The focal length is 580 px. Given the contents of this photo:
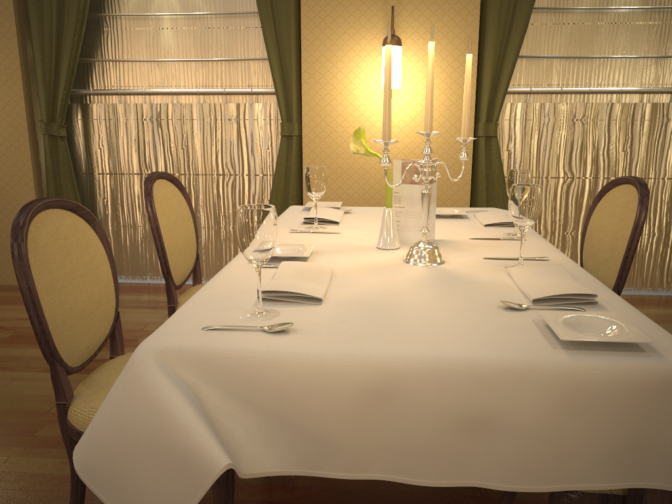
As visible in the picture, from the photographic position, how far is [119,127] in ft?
13.1

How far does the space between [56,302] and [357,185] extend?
2.55m

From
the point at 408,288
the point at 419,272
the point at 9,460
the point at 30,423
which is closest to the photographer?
the point at 408,288

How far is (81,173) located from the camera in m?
4.10

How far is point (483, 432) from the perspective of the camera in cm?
102

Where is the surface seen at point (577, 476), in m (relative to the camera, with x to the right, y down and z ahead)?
(0.43, 0.40, 1.03)

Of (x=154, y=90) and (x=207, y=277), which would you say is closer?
(x=154, y=90)

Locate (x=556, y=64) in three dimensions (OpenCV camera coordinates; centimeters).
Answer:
(141, -120, 373)

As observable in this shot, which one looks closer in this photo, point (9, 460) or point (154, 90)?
point (9, 460)

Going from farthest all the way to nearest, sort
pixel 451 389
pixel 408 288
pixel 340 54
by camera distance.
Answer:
pixel 340 54 → pixel 408 288 → pixel 451 389

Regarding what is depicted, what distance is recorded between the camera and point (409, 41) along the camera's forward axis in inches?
140

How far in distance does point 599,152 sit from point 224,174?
2.50 m

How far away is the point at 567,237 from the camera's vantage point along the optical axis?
3.92 meters

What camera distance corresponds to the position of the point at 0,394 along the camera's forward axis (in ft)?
8.20

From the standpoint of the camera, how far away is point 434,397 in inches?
39.7

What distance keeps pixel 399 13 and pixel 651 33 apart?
1.60 meters

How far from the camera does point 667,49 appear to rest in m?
3.66

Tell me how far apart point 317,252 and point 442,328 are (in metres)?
0.70

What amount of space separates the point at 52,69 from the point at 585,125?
3.48m

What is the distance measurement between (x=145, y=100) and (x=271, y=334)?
329 cm

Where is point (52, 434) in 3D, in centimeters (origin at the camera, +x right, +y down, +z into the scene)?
(-106, 68, 218)

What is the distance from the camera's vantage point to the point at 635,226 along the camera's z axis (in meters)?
1.93

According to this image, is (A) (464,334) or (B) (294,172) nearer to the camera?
(A) (464,334)
